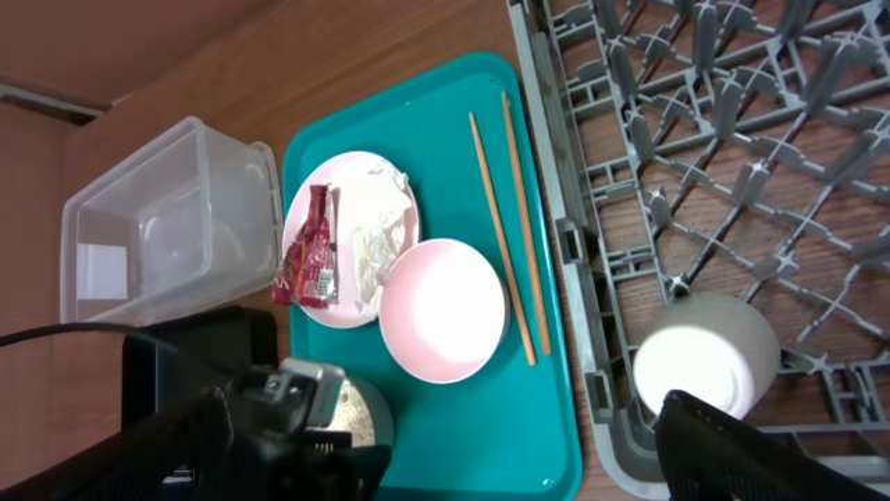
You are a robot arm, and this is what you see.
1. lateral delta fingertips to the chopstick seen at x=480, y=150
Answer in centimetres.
Right by 3 cm
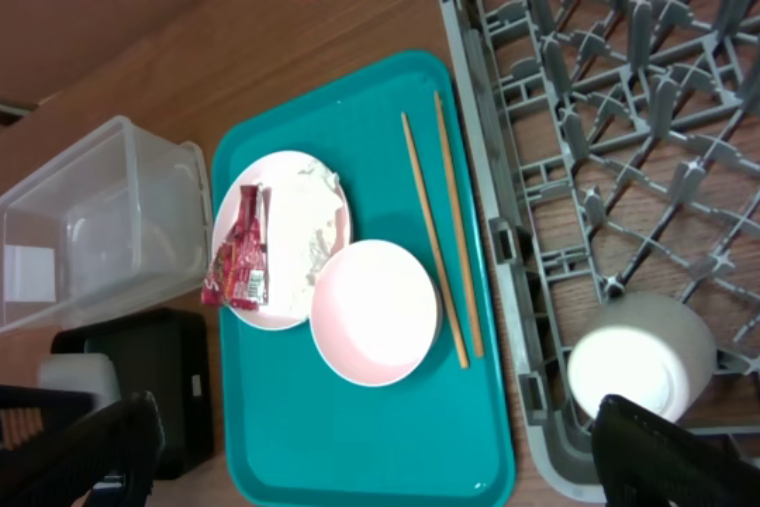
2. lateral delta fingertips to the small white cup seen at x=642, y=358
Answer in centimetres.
Right by 13 cm
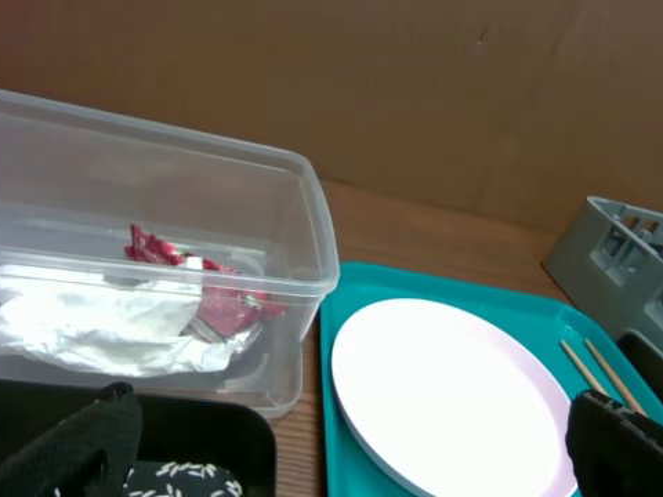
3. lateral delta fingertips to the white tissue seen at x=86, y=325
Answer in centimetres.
Left by 15 cm
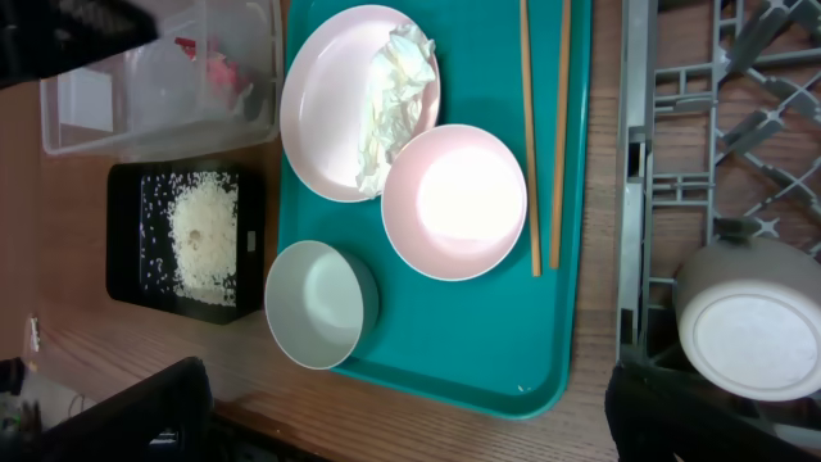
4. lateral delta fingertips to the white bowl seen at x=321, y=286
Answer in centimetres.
Left by 9 cm
